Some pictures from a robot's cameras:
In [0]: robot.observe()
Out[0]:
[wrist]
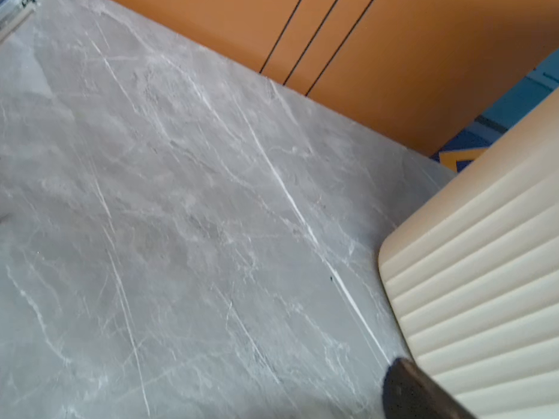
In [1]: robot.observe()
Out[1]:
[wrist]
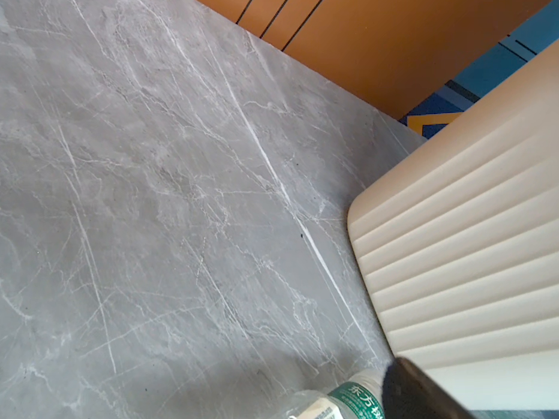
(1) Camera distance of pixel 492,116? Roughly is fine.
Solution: roughly 13 inches
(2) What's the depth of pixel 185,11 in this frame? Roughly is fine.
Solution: roughly 18 inches
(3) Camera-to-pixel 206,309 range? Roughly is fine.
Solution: roughly 13 inches
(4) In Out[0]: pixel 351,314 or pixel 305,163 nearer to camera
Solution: pixel 351,314
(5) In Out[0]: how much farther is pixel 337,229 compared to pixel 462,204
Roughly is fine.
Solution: roughly 4 inches
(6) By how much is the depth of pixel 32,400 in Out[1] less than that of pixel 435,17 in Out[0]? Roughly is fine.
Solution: 10 inches
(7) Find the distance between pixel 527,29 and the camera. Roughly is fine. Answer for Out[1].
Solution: roughly 20 inches
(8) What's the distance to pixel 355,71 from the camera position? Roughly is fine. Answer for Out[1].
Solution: roughly 22 inches
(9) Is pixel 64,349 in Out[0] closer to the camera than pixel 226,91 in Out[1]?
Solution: yes
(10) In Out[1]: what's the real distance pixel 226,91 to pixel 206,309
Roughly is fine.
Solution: roughly 9 inches
